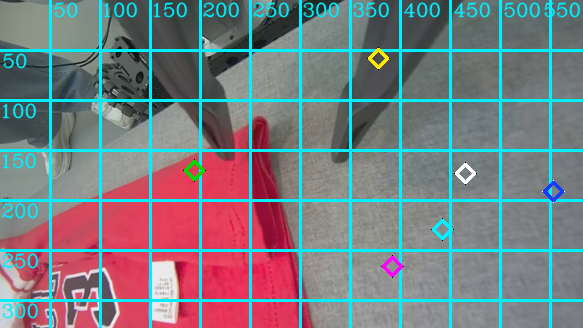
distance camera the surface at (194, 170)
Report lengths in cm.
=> 14cm
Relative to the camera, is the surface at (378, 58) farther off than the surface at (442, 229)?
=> no
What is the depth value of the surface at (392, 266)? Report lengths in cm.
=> 10cm
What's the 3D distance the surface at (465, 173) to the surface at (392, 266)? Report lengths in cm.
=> 5cm
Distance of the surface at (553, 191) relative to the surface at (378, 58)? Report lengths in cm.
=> 8cm
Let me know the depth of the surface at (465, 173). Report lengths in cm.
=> 9cm
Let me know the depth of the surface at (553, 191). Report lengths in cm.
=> 8cm
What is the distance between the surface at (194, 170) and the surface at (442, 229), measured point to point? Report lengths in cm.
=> 12cm
